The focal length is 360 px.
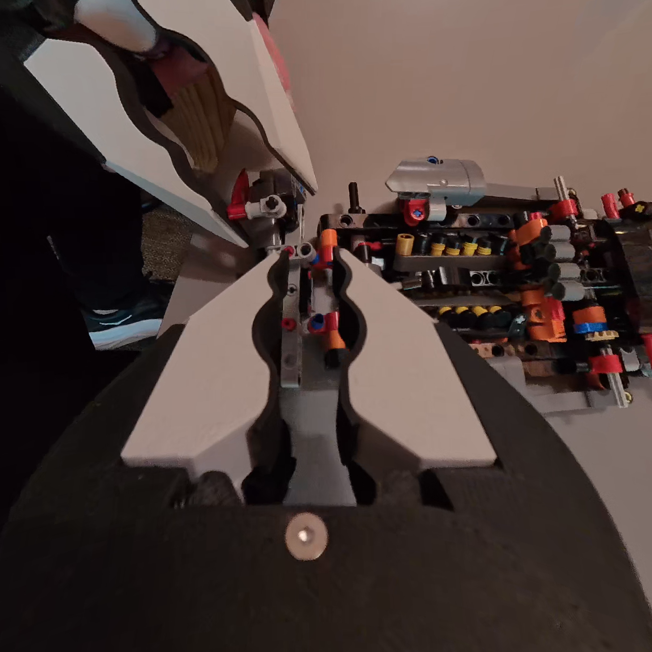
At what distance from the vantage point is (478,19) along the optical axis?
236mm

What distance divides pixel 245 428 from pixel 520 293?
5.84 inches

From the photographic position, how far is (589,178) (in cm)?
22.5

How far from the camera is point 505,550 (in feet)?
0.17

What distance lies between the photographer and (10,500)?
25.5 cm

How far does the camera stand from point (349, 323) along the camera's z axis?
0.10 m

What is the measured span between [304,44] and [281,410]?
0.736 ft

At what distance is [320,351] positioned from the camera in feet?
0.60

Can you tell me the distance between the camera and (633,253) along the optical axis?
17.0 cm

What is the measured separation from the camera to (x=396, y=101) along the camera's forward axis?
21.5 centimetres

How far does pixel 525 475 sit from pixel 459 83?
0.818 feet

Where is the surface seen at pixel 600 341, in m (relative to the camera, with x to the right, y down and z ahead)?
(0.130, 0.005, 0.179)

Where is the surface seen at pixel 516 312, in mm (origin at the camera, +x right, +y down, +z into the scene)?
(85, -8, 165)

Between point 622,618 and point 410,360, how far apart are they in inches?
1.89

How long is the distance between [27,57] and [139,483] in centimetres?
15.4

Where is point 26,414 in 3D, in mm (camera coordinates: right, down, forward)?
(-233, 66, 279)

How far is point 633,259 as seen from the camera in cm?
16.9

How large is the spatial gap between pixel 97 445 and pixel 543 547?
73mm
